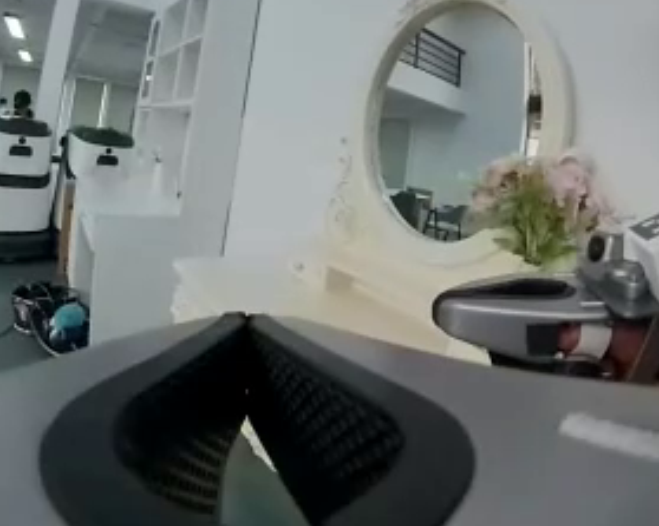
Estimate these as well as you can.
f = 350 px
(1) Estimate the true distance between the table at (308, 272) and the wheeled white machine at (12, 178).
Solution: 84.5 in.
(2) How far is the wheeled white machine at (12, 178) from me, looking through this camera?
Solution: 67.2 in.
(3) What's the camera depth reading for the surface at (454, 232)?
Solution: 33.5 in.
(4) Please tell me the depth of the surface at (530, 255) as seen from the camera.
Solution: 24.6 in.
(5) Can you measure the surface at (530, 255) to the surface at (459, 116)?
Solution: 14.9 in.
